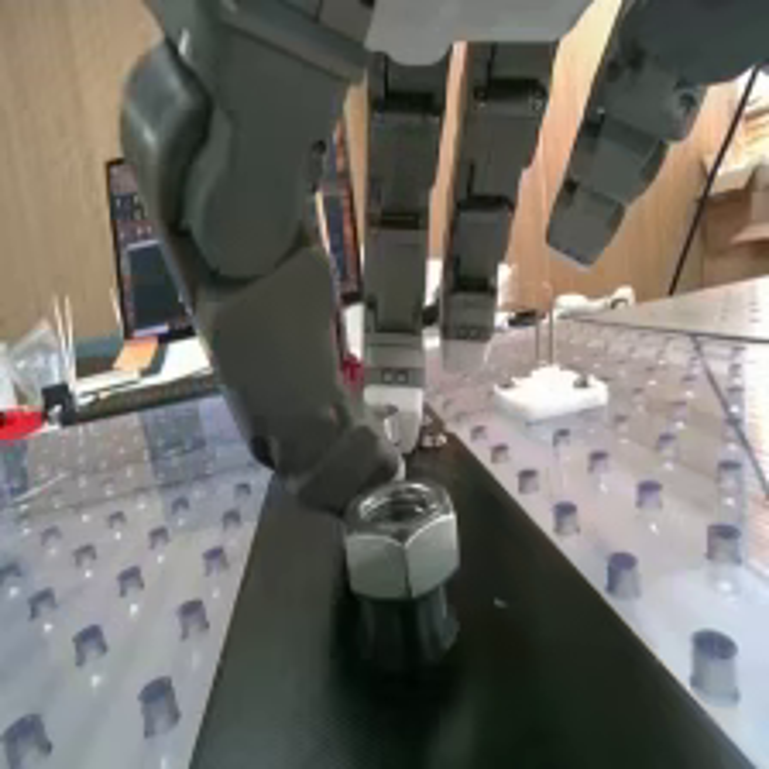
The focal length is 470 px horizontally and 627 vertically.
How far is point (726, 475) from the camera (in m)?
0.128
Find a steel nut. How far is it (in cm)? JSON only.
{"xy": [403, 544], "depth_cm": 7.3}
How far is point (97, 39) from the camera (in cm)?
242.0
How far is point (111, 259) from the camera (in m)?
2.514
